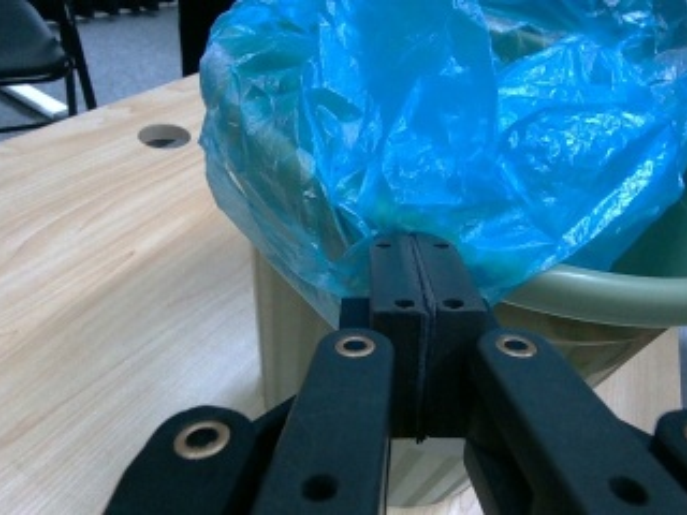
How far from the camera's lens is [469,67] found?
148 mm

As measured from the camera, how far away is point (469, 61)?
0.489 ft

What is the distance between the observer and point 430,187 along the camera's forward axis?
0.402ft

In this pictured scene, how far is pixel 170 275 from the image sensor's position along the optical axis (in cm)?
34.7

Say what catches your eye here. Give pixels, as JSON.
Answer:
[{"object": "bag", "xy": [469, 129]}]

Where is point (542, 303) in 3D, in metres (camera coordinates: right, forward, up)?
(0.047, 0.108, -0.011)

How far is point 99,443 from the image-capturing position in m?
0.25

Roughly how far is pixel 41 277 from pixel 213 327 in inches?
4.85

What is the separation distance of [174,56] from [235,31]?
221.2 cm

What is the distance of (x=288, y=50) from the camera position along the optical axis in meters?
0.16

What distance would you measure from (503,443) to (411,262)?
4.1 centimetres

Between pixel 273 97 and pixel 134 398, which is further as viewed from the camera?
pixel 134 398

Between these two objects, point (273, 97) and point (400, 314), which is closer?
point (400, 314)

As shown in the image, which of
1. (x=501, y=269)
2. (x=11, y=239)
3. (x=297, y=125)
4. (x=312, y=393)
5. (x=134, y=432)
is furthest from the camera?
(x=11, y=239)

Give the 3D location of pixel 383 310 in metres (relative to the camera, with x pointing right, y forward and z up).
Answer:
(0.007, 0.081, -0.009)

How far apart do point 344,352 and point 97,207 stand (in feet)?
1.24

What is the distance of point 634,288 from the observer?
0.344ft

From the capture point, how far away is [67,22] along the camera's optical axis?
0.98m
